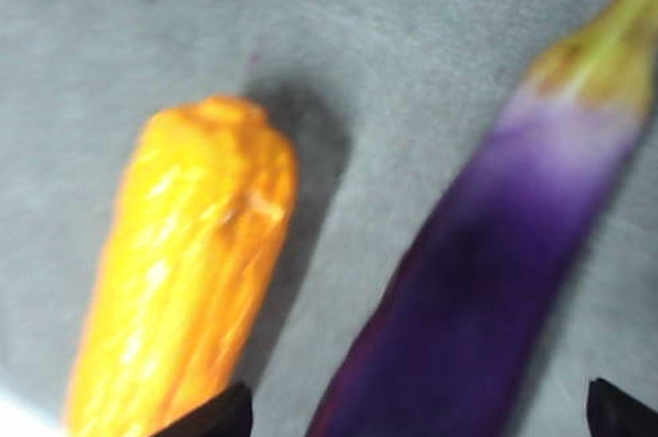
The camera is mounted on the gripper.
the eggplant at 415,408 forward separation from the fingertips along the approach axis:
2.2 centimeters
